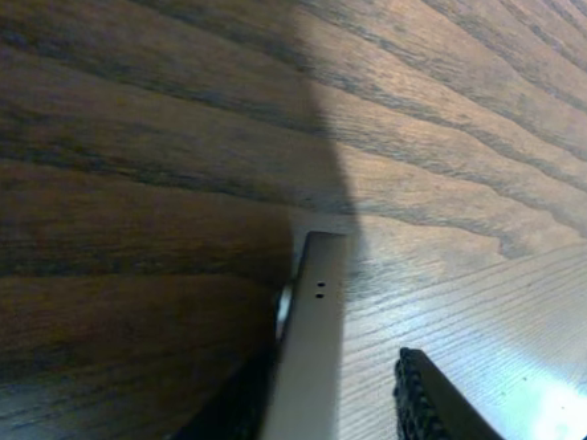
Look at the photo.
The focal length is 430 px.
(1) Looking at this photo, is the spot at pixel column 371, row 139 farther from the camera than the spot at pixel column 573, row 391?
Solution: no
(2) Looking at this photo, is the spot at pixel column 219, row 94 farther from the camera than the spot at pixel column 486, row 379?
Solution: no
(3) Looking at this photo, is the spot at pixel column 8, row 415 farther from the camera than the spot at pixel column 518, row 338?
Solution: no
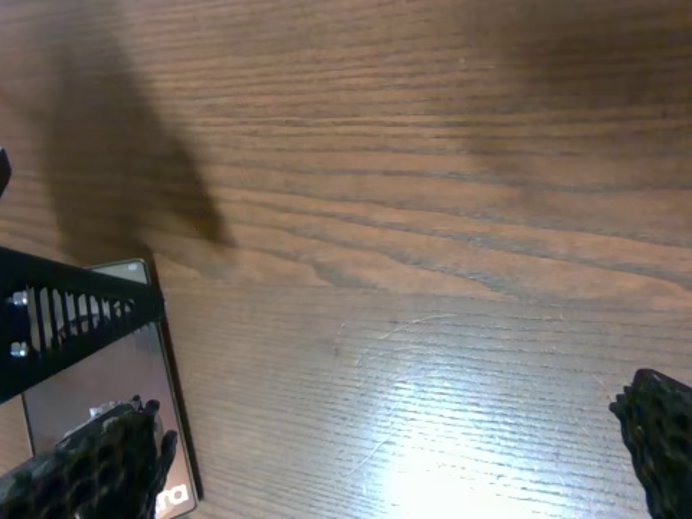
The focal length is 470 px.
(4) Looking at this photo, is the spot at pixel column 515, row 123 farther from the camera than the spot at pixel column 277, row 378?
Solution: no
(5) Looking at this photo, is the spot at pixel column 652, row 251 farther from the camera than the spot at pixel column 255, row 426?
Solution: no
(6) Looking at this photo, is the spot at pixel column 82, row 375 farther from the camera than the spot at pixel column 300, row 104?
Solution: yes
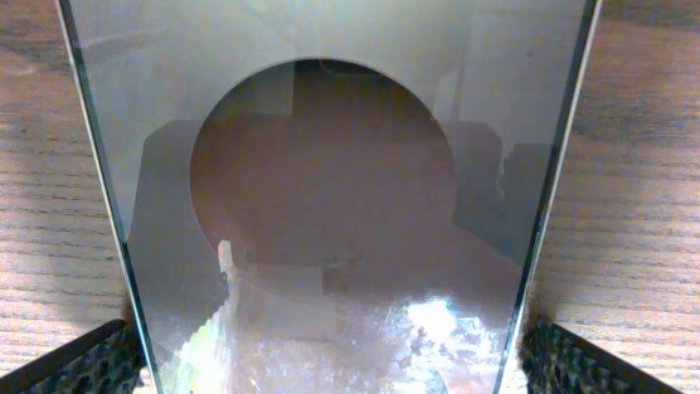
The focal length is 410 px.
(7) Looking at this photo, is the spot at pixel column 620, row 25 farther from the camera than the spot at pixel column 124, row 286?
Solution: no
